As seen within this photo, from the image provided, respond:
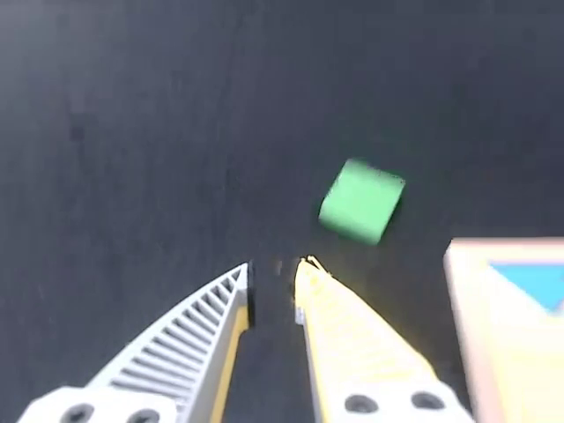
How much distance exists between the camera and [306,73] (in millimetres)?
281

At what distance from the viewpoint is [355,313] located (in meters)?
0.11

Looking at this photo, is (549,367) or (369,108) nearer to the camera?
(549,367)

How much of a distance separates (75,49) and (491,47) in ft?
1.01

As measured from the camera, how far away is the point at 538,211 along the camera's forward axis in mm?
212

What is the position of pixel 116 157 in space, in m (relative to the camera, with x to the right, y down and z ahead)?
(-0.100, -0.031, 0.258)

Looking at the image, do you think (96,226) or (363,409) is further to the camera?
(96,226)

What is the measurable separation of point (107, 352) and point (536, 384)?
0.19m

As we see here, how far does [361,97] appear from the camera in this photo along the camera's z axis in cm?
26.4

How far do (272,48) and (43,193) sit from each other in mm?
185

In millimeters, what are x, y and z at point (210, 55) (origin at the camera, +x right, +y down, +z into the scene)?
(-46, -112, 299)

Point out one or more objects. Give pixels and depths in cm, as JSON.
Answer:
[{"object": "green square", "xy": [361, 202], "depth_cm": 21.6}]

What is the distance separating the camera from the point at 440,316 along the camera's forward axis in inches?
7.45

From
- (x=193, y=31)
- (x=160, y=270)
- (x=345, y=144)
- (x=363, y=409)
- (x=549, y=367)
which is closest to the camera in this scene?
(x=363, y=409)

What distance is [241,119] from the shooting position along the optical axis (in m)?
0.26

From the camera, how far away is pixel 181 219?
0.23m

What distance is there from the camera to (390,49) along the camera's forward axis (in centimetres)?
28.6

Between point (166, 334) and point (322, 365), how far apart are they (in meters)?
0.04
